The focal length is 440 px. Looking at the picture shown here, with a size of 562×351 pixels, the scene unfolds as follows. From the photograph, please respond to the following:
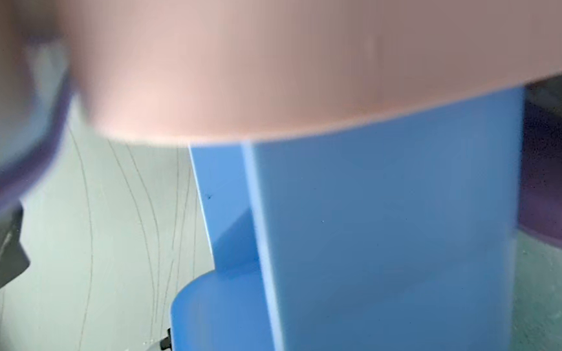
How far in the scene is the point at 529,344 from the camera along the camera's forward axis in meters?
0.20

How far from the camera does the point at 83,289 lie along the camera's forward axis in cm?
82.2

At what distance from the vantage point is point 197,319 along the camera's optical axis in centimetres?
27.4

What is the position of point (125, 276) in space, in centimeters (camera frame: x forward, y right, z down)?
(83.3, -23.9, 15.2)

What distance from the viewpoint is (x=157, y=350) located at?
1.677ft

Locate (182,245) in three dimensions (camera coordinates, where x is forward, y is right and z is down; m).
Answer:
(0.835, -0.154, 0.111)

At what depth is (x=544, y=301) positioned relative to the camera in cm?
18.1

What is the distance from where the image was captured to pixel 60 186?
2.407 feet

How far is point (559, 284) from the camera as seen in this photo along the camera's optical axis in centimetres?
17.1

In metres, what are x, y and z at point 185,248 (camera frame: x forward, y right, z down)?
(0.840, -0.150, 0.116)

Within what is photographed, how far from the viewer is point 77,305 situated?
2.735 ft

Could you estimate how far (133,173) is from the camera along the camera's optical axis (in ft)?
2.47
